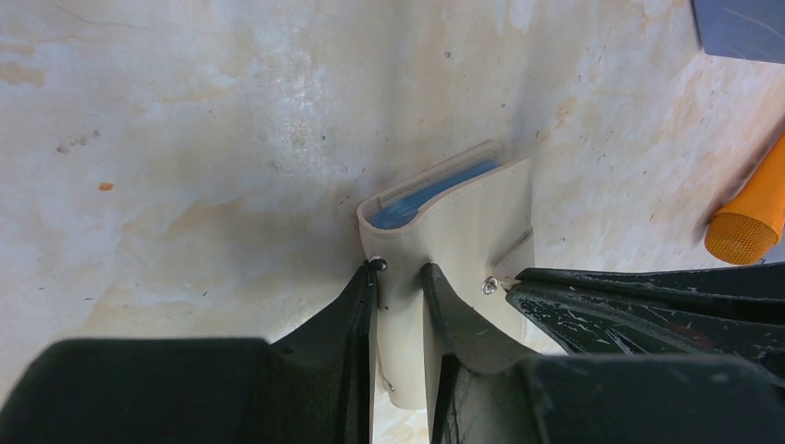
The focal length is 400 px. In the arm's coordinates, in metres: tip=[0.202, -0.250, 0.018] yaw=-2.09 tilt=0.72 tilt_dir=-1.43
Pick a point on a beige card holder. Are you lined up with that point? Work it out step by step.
Beige card holder: pixel (467, 233)
Spot straight below the gripper: (399, 273)
Offset right in the image ≈ 0.026 m
Offset up in the image ≈ 0.013 m
Image right, in the arm's axes = (cos(yaw), sin(yaw)) = (cos(-2.09), sin(-2.09)) = (-0.496, -0.868)
Image up, in the arm's axes = (-sin(yaw), cos(yaw)) = (0.868, -0.496)
Move = offset right × image right + offset up × image up = 0.026 × (-0.496, -0.868) + 0.013 × (0.868, -0.496) = (-0.002, -0.029) m
Target = tip + move = (0.202, -0.250) + (-0.002, -0.029) = (0.200, -0.279) m
Length of the move = √((-0.002)² + (-0.029)²) = 0.029 m
Lined up (within 0.02 m)? 0.029 ≥ 0.02, so no
